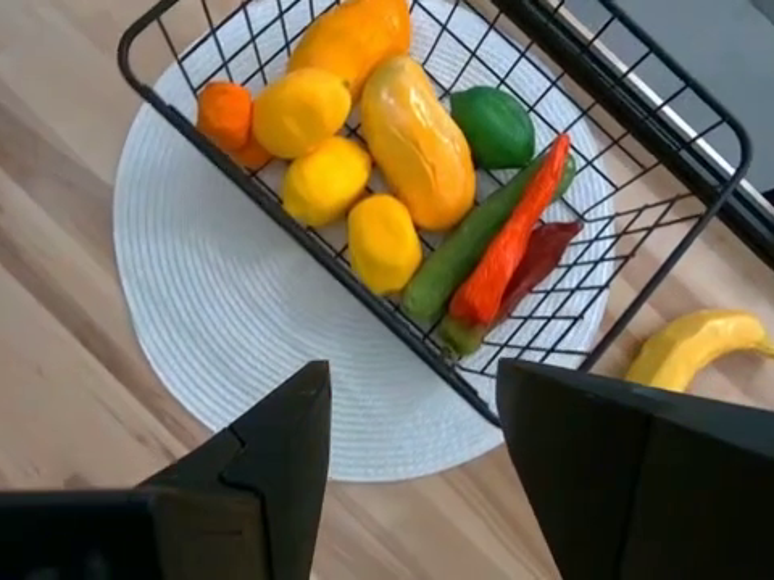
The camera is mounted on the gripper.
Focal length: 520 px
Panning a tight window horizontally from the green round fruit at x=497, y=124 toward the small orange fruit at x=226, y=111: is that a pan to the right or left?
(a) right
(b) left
b
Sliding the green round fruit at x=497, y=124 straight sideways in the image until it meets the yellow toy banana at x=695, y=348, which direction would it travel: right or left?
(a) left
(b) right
b
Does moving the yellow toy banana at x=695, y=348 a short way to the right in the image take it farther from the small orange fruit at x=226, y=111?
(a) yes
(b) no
a
